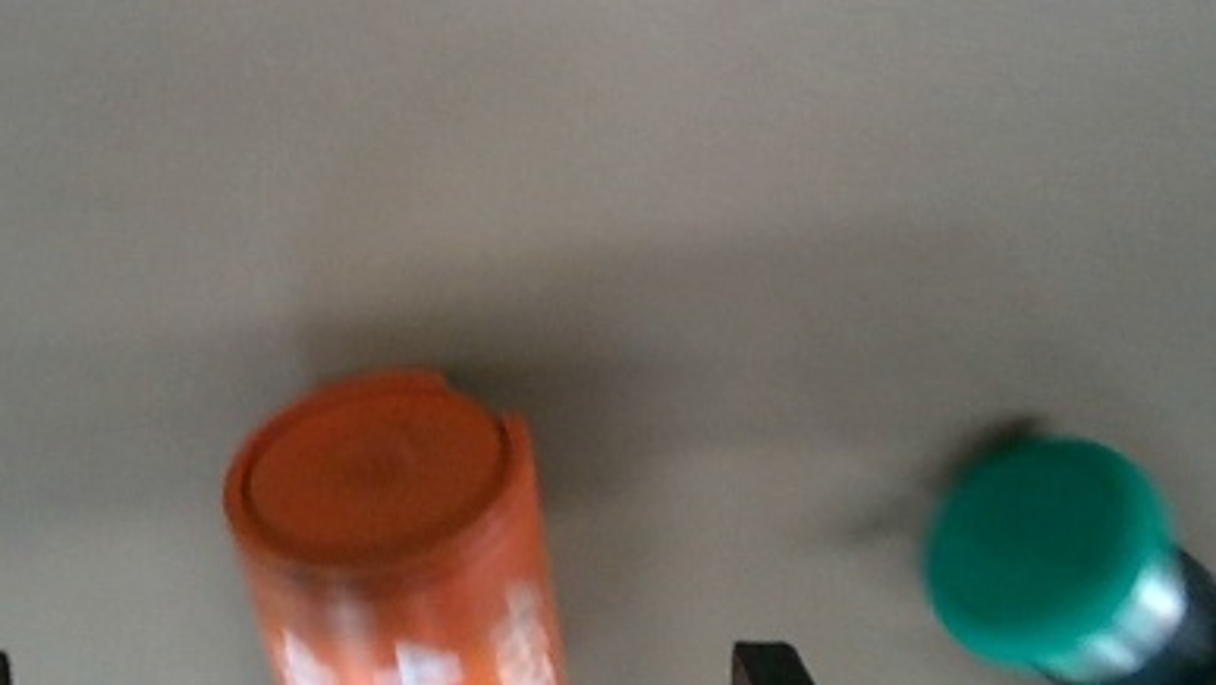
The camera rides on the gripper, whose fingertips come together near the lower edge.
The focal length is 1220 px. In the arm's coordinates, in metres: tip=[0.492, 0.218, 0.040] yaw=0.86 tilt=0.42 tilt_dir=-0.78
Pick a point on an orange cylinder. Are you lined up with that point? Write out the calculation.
Orange cylinder: pixel (410, 658)
Going straight down, the gripper lands at: (381, 660)
Offset right in the image ~ 0.004 m
Offset up in the image ~ 0.000 m
Image right, in the arm's axes = (cos(yaw), sin(yaw)) = (cos(0.86), sin(0.86)) = (0.652, 0.758)
Image up, in the arm's axes = (-sin(yaw), cos(yaw)) = (-0.758, 0.652)
Move = offset right * image right + offset up * image up = 0.004 * (0.652, 0.758) + 0.000 * (-0.758, 0.652) = (0.003, 0.003) m
New position = tip + move = (0.492, 0.218) + (0.003, 0.003) = (0.495, 0.221) m
Distance to move = sqrt(0.003**2 + 0.003**2) = 0.004 m
Lined up (within 0.02 m)? 0.004 < 0.02, so yes
